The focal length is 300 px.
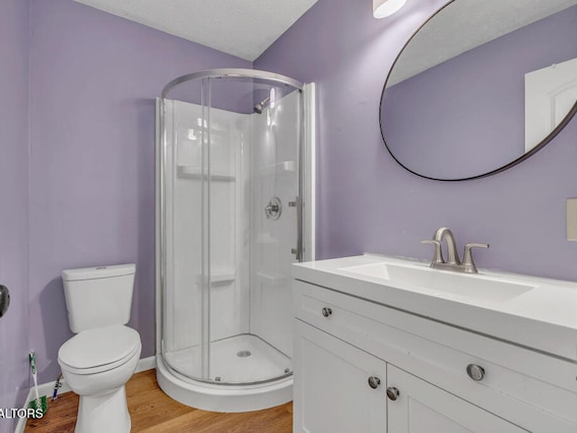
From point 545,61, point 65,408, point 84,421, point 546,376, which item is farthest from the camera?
point 65,408

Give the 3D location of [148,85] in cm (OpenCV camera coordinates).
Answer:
(-102, -95, 213)

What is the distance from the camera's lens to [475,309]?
734mm

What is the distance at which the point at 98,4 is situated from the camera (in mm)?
1906

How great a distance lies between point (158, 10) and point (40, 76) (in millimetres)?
863

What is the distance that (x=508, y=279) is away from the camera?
41.8 inches

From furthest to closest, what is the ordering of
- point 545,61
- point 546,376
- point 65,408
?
point 65,408 > point 545,61 > point 546,376

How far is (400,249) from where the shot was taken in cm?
143

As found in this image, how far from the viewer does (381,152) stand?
1.53 m

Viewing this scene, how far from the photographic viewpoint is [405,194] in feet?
4.66

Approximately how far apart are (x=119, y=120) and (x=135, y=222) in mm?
713

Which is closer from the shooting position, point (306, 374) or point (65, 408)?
point (306, 374)

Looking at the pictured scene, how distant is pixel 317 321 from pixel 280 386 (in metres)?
0.79

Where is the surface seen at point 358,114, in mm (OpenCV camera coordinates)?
(376, -558, 1647)

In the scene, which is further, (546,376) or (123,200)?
(123,200)

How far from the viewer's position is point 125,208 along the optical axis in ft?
6.66

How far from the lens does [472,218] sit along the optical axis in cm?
119

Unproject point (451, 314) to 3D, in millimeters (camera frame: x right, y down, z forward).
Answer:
(412, 249, 777)

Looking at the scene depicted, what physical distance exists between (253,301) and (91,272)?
1.02 metres

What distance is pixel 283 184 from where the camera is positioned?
1.90m

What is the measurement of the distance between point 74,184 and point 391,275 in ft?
6.45

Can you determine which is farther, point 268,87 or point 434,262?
point 268,87

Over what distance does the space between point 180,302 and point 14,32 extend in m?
1.68
